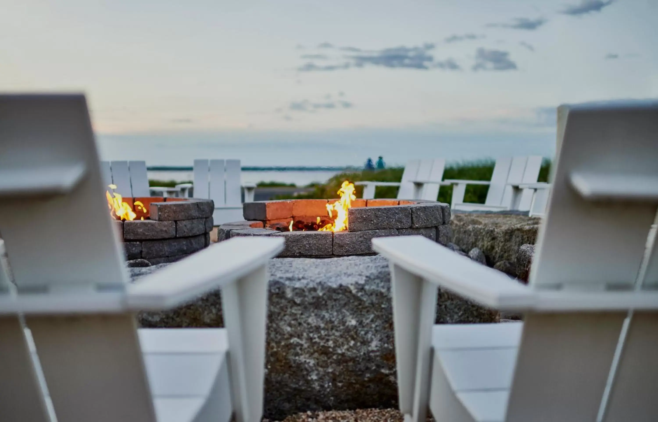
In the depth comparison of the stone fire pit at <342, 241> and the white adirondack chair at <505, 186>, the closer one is the stone fire pit.
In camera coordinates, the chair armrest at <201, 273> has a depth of 125.9 centimeters.
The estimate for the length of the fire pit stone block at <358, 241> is 33.0 centimeters.
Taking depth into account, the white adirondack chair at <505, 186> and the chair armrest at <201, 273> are 416.3 centimeters apart.
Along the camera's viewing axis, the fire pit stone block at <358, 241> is 285.6 centimeters out.
